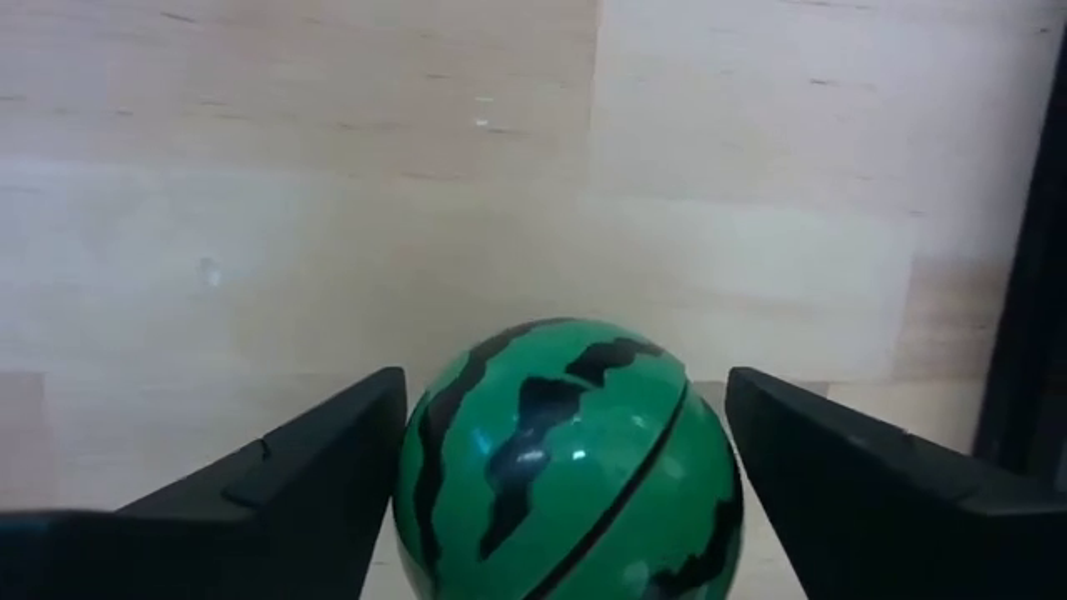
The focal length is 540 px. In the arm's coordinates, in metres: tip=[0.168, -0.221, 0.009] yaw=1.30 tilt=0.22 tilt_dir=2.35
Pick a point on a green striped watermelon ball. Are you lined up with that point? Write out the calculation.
Green striped watermelon ball: pixel (567, 467)
Spot straight below the gripper: (584, 389)
Error right in the image ~ -0.009 m
Error up in the image ~ 0.000 m
Image right, in the arm's axes = (cos(yaw), sin(yaw)) = (cos(1.30), sin(1.30)) = (0.267, 0.964)
Image up, in the arm's axes = (-sin(yaw), cos(yaw)) = (-0.964, 0.267)
Move = error right * image right + error up * image up = -0.009 * (0.267, 0.964) + 0.000 * (-0.964, 0.267) = (-0.002, -0.009) m
Goal = tip + move = (0.168, -0.221) + (-0.002, -0.009) = (0.166, -0.230) m
Distance to move = sqrt((-0.002)**2 + (-0.009)**2) = 0.009 m
Lined up (within 0.02 m)? 0.009 < 0.02, so yes
